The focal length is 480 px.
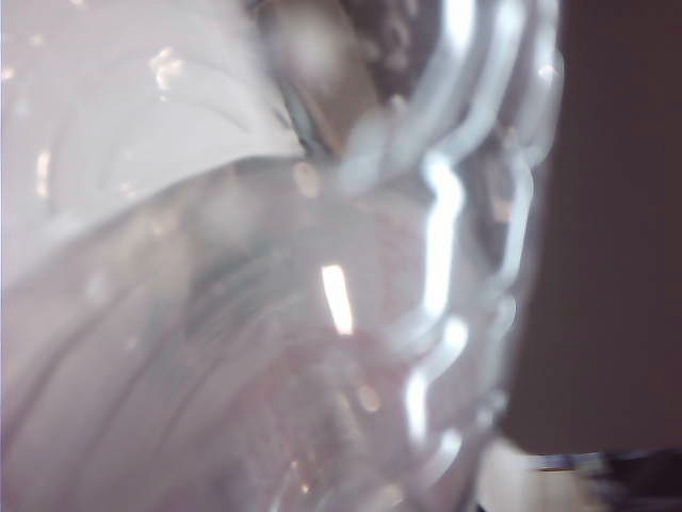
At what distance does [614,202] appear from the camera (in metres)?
0.482

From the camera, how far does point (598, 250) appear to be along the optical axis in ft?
1.667

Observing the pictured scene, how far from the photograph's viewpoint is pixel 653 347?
0.532 metres

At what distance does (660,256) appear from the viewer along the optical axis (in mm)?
488

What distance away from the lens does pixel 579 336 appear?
0.559 m

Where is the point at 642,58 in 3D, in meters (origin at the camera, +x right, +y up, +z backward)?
(0.256, 0.171, -0.422)

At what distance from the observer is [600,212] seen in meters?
0.492

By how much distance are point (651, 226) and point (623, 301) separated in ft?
0.289

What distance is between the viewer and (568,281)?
535 millimetres

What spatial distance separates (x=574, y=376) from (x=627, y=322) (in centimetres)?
9.5

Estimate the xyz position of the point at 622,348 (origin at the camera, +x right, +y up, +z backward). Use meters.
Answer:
(0.309, -0.105, -0.546)

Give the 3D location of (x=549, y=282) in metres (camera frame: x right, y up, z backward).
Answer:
(0.226, -0.031, -0.544)

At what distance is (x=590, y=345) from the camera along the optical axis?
1.831ft

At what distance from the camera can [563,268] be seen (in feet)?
1.741
